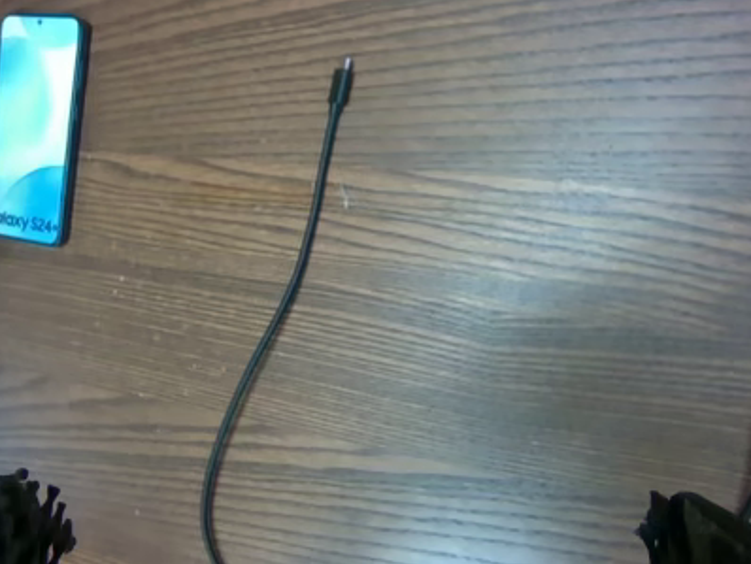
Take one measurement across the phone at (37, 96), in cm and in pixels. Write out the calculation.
Real size ≈ 15.7 cm
Edge pixels: (24, 240), (46, 15)
Size in the image = √((46 − 24)² + (240 − 15)²) = 226 px
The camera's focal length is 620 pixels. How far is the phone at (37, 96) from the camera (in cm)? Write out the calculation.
Distance = focal length × real size ÷ size in the image = 620 × 15.7 ÷ 226 = 43.1 cm
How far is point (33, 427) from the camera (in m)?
0.450
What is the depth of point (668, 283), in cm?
30.6
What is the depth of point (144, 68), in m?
0.404
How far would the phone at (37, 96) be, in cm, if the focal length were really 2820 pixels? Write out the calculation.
Distance = focal length × real size ÷ size in the image = 2820 × 15.7 ÷ 226 = 195.9 cm
